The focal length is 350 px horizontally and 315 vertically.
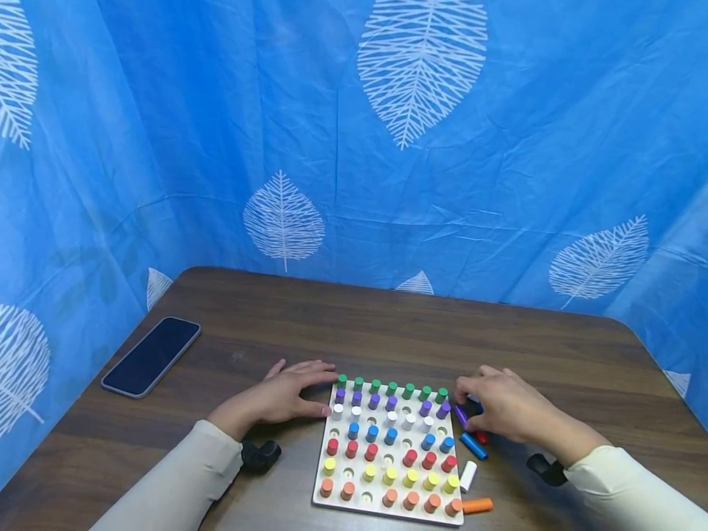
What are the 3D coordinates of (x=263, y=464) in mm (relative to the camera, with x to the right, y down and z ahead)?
(-117, 287, 445)

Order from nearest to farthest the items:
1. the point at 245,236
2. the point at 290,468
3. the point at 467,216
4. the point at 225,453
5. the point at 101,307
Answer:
the point at 225,453 → the point at 290,468 → the point at 101,307 → the point at 467,216 → the point at 245,236

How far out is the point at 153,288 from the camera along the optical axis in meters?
0.675

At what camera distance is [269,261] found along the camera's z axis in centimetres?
75.8

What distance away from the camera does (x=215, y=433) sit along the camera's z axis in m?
0.407

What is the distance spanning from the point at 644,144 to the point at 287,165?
553 millimetres

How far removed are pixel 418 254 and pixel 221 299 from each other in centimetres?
42.7

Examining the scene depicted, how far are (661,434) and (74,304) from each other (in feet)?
3.074

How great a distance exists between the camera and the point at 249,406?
17.26 inches

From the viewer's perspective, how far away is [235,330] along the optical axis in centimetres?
65.8

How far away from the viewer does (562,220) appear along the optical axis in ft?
2.086

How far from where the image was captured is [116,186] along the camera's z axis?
0.542 metres

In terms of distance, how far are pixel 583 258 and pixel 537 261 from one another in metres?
0.079

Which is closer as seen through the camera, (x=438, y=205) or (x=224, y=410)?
(x=224, y=410)

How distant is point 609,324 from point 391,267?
19.71 inches

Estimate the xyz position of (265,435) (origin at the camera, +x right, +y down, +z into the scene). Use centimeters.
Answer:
(-12.6, 27.0, 48.9)

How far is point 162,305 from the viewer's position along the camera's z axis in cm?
68.6

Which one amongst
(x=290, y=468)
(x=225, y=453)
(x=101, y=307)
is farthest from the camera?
(x=101, y=307)

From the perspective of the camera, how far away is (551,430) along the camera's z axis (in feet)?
1.350

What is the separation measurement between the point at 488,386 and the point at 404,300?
327mm

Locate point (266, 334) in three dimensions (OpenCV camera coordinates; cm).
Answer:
(-16.8, 14.8, 65.9)

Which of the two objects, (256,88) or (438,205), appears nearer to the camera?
(256,88)

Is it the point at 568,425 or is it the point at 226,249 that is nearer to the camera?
the point at 568,425
